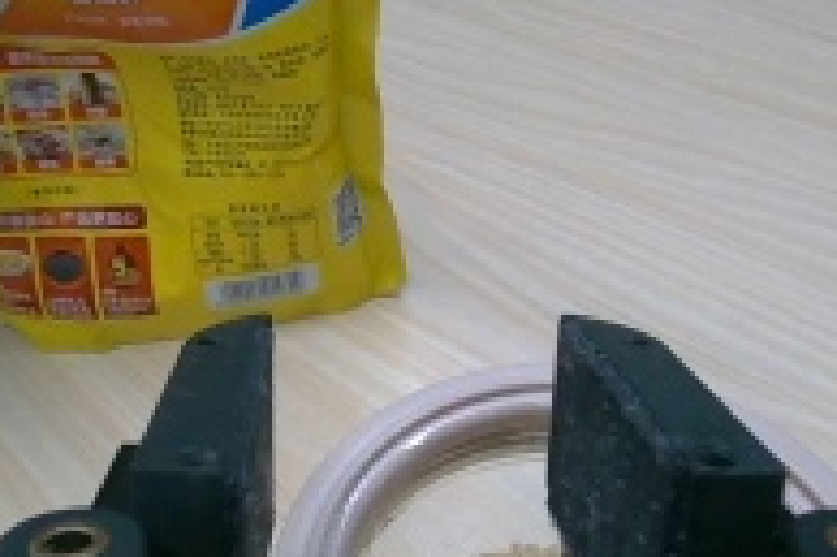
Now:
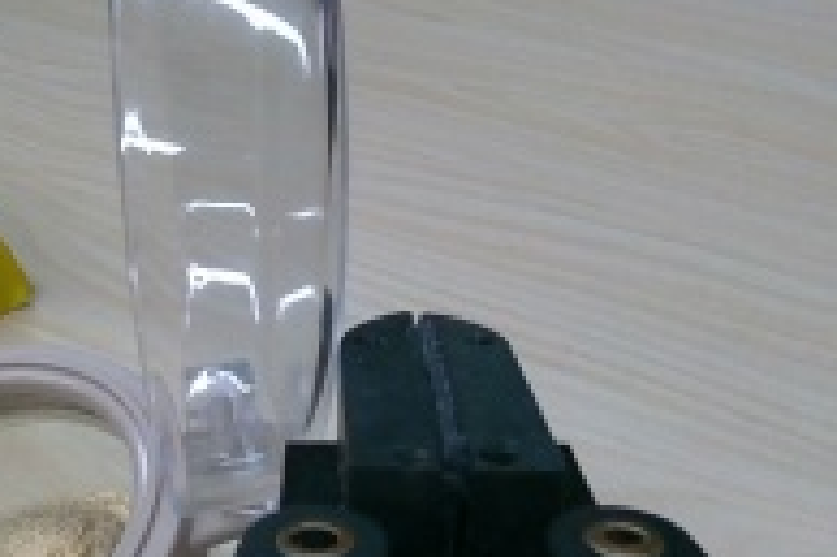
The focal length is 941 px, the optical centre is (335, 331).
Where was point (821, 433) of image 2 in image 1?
out of view
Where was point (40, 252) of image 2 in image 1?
[404, 237]
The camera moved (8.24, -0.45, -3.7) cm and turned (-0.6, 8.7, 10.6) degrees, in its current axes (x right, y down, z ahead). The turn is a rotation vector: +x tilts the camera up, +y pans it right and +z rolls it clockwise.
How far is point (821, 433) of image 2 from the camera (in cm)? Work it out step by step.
Same point in image 1: out of view, so can't triangulate
Depth by eye ≈ 26.3 cm
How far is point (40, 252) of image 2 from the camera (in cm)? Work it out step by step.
Same point in image 1: (404, 237)
Lens distortion: small
Corrected for the turn = (404, 237) rotated by (0.6, -8.7, -10.6) degrees = (242, 229)
Disparity in x = 242 − 40 = 202 px
Pixels from centre = 242 − 335 = -93 px
Depth = (focal length × move right − pixels from centre × move ahead) / disparity = (941 × 8.24 − (-93) × (-3.7)) / 202 = (7753.84 − 344.1) / 202 = 7409.74 / 202 = 36.7 cm
